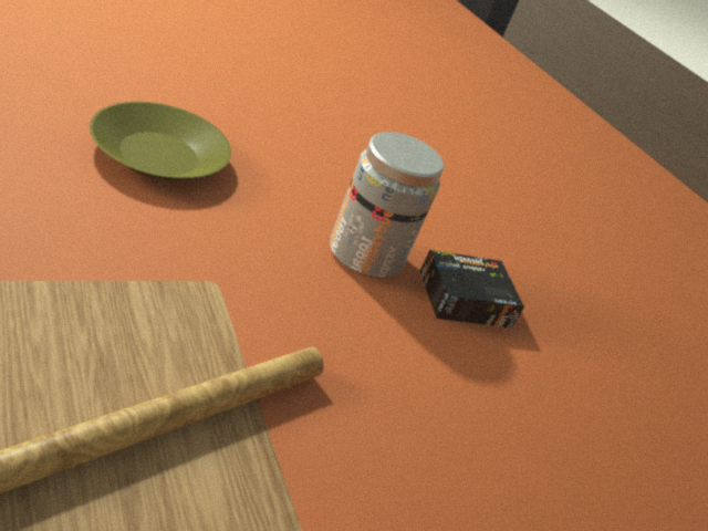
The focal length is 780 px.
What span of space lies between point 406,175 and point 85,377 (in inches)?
12.71

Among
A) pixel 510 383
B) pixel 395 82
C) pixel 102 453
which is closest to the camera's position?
pixel 102 453

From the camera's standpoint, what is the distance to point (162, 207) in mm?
759

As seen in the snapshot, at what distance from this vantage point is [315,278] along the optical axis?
749 mm

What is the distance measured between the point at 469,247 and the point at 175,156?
1.112 ft

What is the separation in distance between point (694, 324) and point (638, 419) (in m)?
0.225

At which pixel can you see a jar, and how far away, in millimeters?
(386,204), 720 millimeters

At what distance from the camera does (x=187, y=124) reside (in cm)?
86.6

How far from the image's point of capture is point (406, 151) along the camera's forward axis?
0.733m

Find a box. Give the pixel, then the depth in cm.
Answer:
[470,289], 76.2 cm

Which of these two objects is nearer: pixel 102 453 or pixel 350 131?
pixel 102 453

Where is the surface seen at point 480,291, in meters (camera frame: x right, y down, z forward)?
(0.124, 0.025, 0.764)

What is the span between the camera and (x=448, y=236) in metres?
0.886

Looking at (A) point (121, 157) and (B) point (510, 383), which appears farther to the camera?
(A) point (121, 157)

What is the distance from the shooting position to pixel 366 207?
2.398ft

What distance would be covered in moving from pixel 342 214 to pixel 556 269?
0.951 feet

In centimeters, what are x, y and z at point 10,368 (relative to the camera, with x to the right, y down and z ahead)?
(-24.5, 7.4, 55.6)

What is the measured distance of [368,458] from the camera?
59.6 cm

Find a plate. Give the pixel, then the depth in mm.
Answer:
(160,139), 845 mm

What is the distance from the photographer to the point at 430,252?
2.596ft
